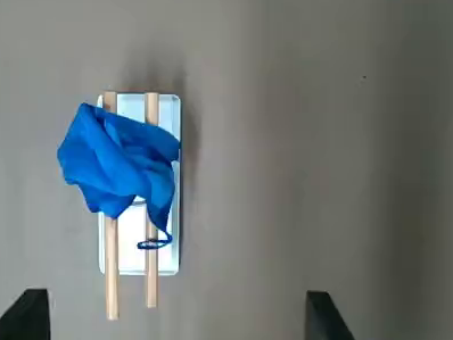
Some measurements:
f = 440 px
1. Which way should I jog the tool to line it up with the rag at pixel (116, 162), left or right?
Left
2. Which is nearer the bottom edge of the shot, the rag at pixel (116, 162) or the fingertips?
The fingertips
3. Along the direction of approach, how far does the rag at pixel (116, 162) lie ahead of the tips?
25.0 centimetres
